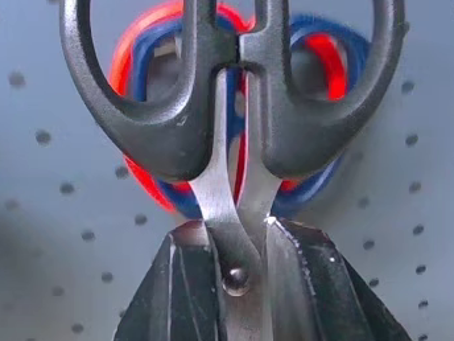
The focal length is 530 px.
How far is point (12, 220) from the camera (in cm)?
22.1
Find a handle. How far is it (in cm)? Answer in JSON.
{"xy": [165, 134], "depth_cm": 9.1}
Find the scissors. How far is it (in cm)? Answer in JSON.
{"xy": [297, 134], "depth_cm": 9.3}
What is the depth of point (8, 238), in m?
0.225
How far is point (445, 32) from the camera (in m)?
0.202
